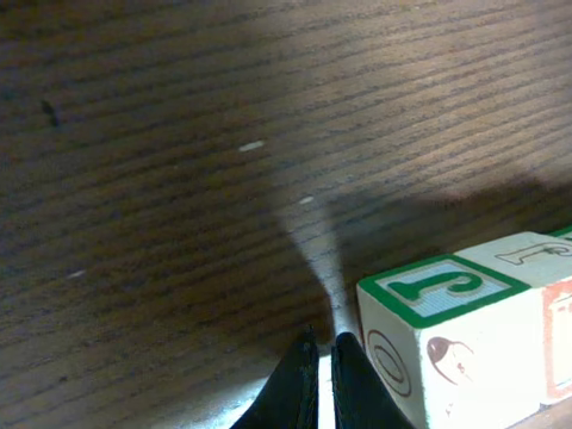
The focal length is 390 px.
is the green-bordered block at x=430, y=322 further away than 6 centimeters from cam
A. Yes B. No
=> A
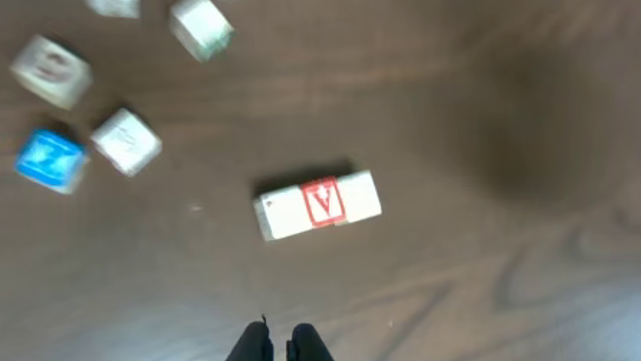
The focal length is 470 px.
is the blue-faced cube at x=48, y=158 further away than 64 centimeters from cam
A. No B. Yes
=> A
